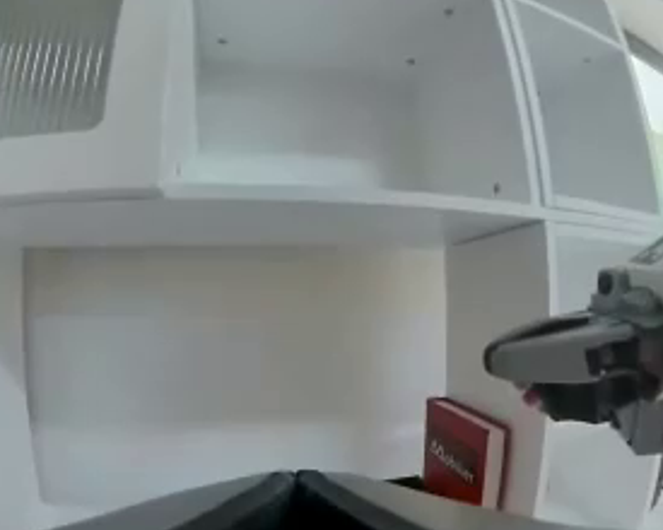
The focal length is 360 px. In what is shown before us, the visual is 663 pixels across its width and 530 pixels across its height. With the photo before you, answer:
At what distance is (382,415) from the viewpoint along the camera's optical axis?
0.658 metres

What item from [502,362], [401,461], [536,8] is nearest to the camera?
[502,362]

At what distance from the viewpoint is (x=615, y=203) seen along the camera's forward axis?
0.541 meters

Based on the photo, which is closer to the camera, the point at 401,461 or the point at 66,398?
the point at 66,398

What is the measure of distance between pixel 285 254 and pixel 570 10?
731mm

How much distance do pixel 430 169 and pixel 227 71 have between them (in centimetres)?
38.0

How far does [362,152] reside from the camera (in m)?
0.619

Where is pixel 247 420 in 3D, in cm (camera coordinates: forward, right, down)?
(59.2, -14.7, 27.5)

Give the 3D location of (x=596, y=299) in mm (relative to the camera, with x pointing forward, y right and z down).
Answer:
(265, 216, 24)

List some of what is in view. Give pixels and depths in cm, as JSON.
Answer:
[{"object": "red box", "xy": [466, 446], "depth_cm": 44.4}]

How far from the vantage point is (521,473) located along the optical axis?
385 millimetres

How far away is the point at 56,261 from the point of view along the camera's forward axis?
538mm

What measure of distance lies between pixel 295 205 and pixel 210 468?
1.662 feet

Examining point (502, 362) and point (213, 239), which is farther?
point (213, 239)

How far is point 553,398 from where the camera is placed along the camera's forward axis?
245 millimetres

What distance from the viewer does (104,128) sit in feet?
0.901

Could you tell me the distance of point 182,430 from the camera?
0.562 meters

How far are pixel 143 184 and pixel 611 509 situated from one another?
33.16 inches
